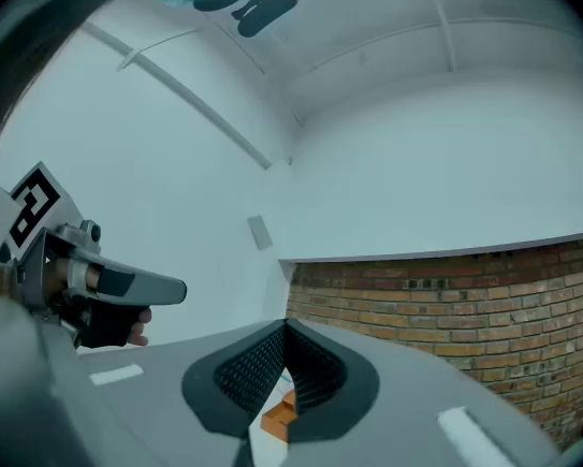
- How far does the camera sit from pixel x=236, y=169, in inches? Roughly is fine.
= 42
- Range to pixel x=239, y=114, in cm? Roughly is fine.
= 106
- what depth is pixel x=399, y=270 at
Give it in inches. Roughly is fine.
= 28
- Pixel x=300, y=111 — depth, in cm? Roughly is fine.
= 164
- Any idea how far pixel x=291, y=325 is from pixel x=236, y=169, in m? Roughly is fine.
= 1.16
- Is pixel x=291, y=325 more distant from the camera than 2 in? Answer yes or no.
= yes
